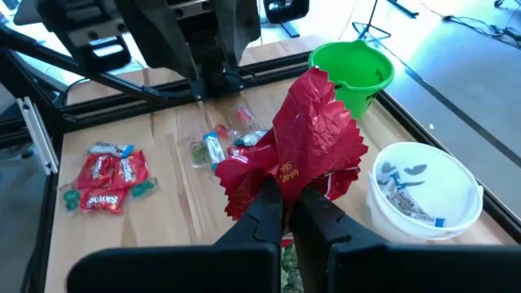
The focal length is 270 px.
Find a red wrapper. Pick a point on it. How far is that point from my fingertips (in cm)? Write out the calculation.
Where the fingertips would meet: at (291, 191), depth ≈ 10.9 cm
Red wrapper: at (308, 151), depth ≈ 9.8 cm
Ahead = object depth − fingertip depth = 9.8 − 10.9 = -1.1 cm
Right of the fingertips ≈ 0.5 cm
Down from the fingertips ≈ -1.7 cm
Distance = √(ahead² + right² + down²) = √((-1.1)² + 0.5² + (-1.7)²) = 2.1 cm
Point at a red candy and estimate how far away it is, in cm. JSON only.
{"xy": [94, 173], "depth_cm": 49.8}
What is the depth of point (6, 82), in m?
0.47
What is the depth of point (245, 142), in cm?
55.2
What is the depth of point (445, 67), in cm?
220.7
